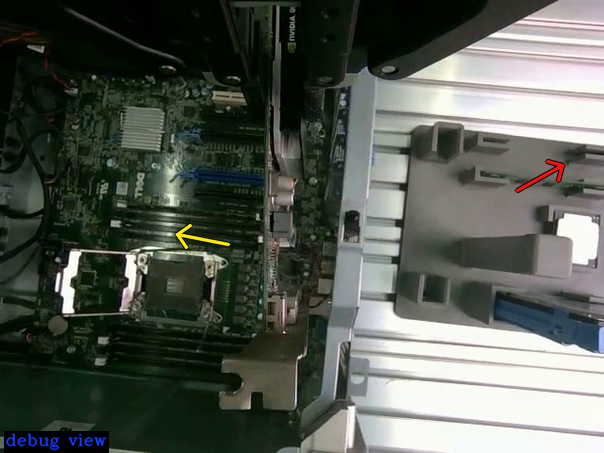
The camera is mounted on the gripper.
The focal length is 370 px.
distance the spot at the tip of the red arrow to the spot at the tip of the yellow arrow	415 millimeters
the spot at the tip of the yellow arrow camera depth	380 millimeters
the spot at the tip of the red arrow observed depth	397 millimeters
